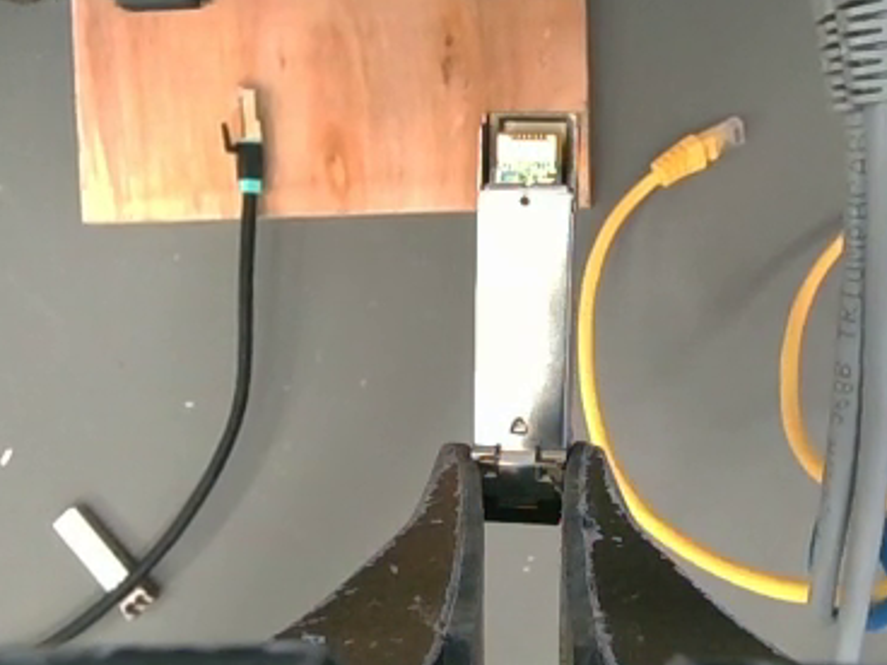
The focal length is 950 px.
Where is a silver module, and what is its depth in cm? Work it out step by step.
Position in the image: (526, 290)
Opposite edges: (477, 308), (568, 311)
Size in pixels = sqrt((568 - 477)^2 + (311 - 308)^2) = 91 px
Real size ≈ 1.3 cm
Distance from the camera = focal length * real size / size in pixels = 950 * 1.3 / 91 = 13.6 cm
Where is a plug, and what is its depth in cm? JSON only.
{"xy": [242, 121], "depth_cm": 39.9}
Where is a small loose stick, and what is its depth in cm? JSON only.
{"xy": [102, 557], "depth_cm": 42.6}
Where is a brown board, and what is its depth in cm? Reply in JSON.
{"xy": [362, 83], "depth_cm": 40.2}
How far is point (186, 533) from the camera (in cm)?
42.9
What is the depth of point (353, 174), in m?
0.405
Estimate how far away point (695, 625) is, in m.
0.079
